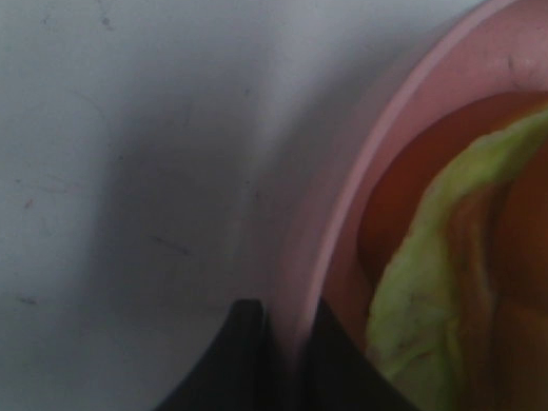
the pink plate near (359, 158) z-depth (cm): 10.0
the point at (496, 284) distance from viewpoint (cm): 12.5
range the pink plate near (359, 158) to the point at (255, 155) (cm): 8.0
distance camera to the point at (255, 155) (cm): 17.7
